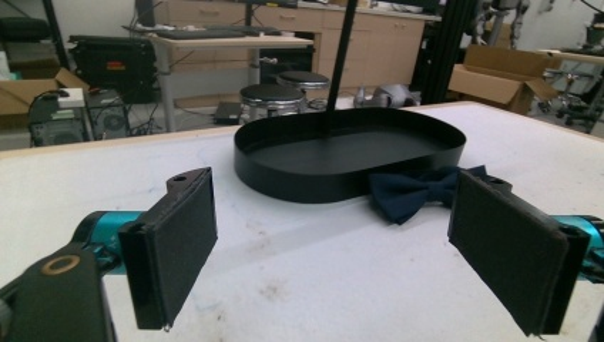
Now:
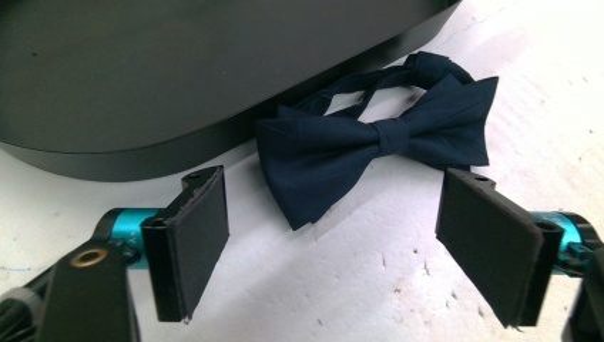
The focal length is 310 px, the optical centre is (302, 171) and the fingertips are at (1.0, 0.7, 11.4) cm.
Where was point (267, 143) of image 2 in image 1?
[373, 183]
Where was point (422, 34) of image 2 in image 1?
[445, 159]
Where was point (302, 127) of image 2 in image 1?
[389, 177]
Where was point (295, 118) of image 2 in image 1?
[386, 174]
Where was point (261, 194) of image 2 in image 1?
[370, 213]
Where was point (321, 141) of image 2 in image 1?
[399, 184]
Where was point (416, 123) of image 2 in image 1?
[446, 182]
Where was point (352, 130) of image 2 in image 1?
[413, 181]
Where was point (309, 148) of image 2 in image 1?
[393, 187]
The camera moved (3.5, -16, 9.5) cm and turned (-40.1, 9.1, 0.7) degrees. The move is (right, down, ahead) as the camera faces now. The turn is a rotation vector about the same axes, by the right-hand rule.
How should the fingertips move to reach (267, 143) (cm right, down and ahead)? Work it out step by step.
In image 1: (373, 183)
Lens distortion: small
Without the rotation = (373, 183) rotated by (40.1, -9.1, -0.7) degrees = (331, -68)
Parallax in y = -68 − 143 = -211 px
Pixels from centre = -68 − 171 = -239 px
Depth = (focal length × move down − pixels from centre × move ahead) / parallax = (310 × (-16) − (-239) × 9.5) / (-211) = (-4960 − (-2270.5)) / (-211) = -2689.5 / (-211) = 12.7 cm
Right of the camera = (x − centre x) × depth / focal length = (267 − 302) × 12.7 / 310 = -1.4 cm
Down from the camera = (y − centre y) × depth / focal length = (143 − 171) × 12.7 / 310 = -1.1 cm
From the fingertips = (right, down, depth) − fingertips = (-1.4, -1.1, 12.7) − (1.0, 0.7, 11.4) = (-2.4, -1.8, 1.3) cm
Is that point where the fingertips would close? no
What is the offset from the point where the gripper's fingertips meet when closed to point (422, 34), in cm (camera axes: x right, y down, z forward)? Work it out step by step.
In image 1: (445, 159)
Lens distortion: small
Without the rotation = (445, 159) rotated by (40.1, -9.1, -0.7) degrees = (422, -102)
Parallax in y = -102 − 34 = -136 px
Pixels from centre = -102 − 171 = -273 px
Depth = (focal length × move down − pixels from centre × move ahead) / parallax = (310 × (-16) − (-273) × 9.5) / (-136) = (-4960 − (-2593.5)) / (-136) = -2366.5 / (-136) = 17.4 cm
Right of the camera = (x − centre x) × depth / focal length = (422 − 302) × 17.4 / 310 = 6.7 cm
Down from the camera = (y − centre y) × depth / focal length = (34 − 171) × 17.4 / 310 = -7.7 cm
From the fingertips = (right, down, depth) − fingertips = (6.7, -7.7, 17.4) − (1.0, 0.7, 11.4) = (5.7, -8.4, 6.0) cm
Is that point where the fingertips would close? no
